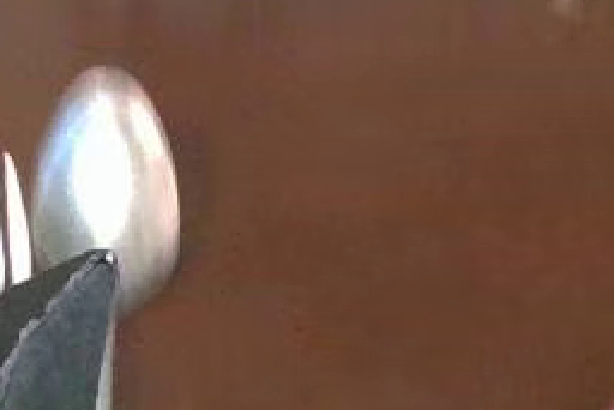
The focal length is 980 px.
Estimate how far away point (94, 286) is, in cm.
10.4
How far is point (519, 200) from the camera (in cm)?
32.4
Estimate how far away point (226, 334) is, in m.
0.268
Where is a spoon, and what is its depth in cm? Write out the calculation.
Location: (106, 181)
Endpoints: (34, 190), (176, 190)
Size in the image = 176 - 34 = 142 px
Real size ≈ 3.9 cm
Depth = focal length · real size / size in the image = 980 · 3.9 / 142 = 26.9 cm
